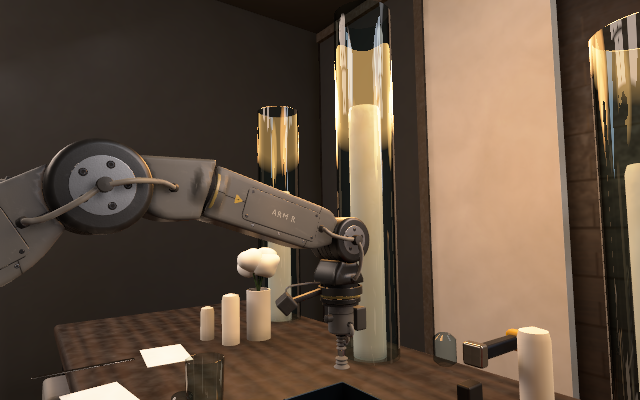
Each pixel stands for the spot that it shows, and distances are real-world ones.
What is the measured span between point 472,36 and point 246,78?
6.097 ft

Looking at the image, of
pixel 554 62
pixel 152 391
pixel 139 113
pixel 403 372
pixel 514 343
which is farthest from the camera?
pixel 139 113

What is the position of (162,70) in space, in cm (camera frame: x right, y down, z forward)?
(-119.0, -97.8, 304.2)

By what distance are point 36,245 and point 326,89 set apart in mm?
3466

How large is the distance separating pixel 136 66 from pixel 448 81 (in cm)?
219.9

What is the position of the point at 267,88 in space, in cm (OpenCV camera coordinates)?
(-46.6, -99.0, 357.4)

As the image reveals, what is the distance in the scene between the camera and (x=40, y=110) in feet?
8.438

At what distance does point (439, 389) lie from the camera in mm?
900

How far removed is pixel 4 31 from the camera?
2489mm

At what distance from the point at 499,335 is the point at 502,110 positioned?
49.84 inches

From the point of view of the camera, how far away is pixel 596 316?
1.973 m

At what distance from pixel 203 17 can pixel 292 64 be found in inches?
34.27

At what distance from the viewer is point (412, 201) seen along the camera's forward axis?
9.234 feet

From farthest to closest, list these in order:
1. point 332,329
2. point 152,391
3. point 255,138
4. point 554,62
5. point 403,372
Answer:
point 255,138, point 554,62, point 403,372, point 152,391, point 332,329

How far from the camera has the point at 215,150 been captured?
324.9 centimetres

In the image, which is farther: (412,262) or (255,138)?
(255,138)

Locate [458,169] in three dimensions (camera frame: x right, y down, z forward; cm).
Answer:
(86.0, -18.9, 249.8)

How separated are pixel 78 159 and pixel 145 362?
905 mm

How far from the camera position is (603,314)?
194.9 centimetres

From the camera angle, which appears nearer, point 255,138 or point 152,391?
point 152,391

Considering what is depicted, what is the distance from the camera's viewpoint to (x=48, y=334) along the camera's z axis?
8.269 ft

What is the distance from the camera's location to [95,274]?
8.837 feet

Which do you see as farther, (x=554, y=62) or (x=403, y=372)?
(x=554, y=62)
